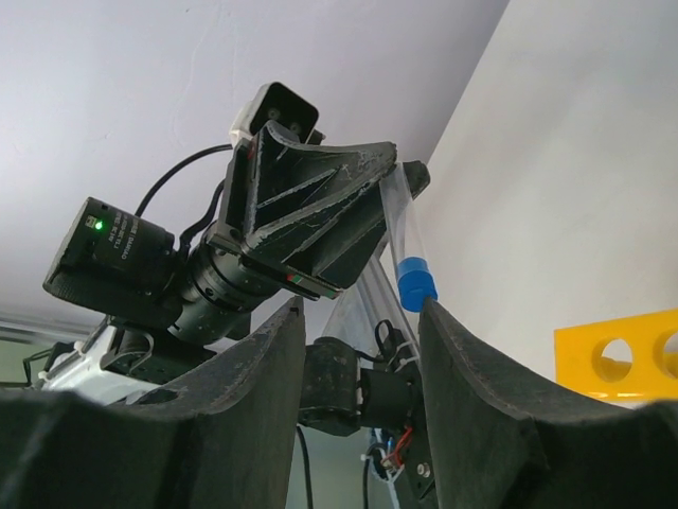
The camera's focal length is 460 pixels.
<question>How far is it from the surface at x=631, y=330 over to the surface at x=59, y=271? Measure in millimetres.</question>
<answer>300 mm.</answer>
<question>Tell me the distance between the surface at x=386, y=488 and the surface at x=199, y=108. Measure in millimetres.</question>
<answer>532 mm.</answer>
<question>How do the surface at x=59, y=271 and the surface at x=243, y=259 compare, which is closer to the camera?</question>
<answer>The surface at x=243, y=259.</answer>
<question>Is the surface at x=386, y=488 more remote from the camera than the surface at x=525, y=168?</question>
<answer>Yes.</answer>
